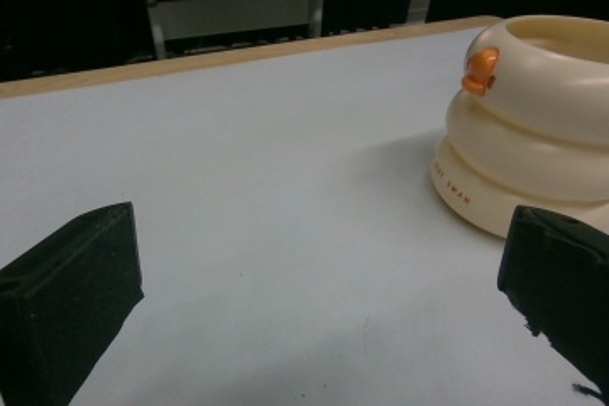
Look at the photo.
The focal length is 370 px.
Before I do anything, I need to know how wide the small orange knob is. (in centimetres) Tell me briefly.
Measured across, the small orange knob comes to 1.3 centimetres.
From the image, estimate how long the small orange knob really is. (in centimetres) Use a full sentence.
In the real world, the longest dimension of the small orange knob is about 2.2 centimetres.
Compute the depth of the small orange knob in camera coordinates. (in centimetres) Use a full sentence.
The distance between the lens and the small orange knob is 17.7 centimetres.
